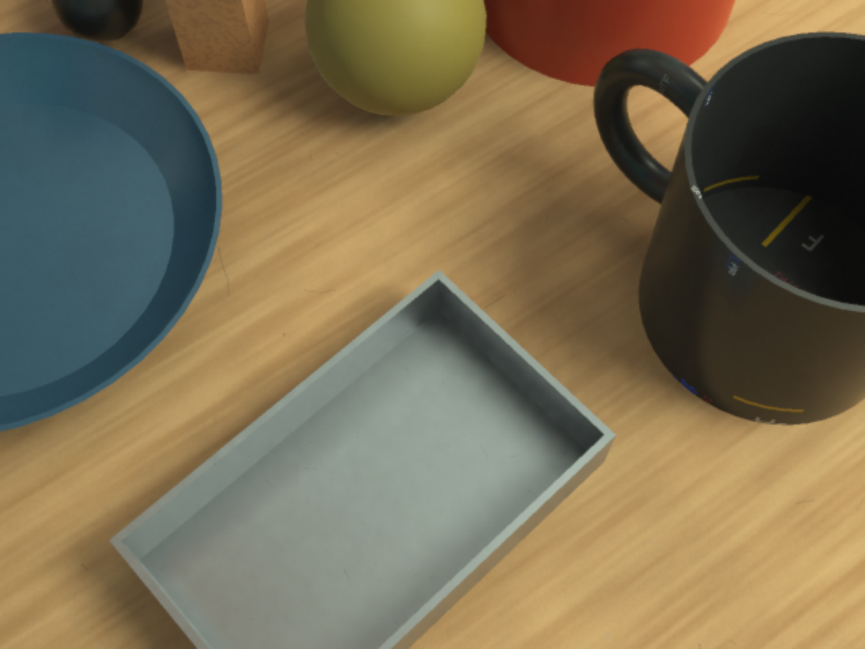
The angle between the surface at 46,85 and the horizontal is 39°.
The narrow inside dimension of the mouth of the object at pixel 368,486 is 6.4 cm.
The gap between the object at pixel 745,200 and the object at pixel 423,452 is 3.3 cm.
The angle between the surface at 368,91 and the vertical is 1°.
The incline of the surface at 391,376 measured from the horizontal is 0°.
